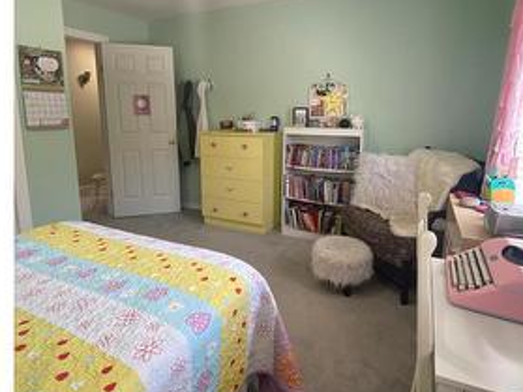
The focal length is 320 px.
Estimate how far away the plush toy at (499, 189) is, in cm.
176.4
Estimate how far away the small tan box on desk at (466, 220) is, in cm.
170.1
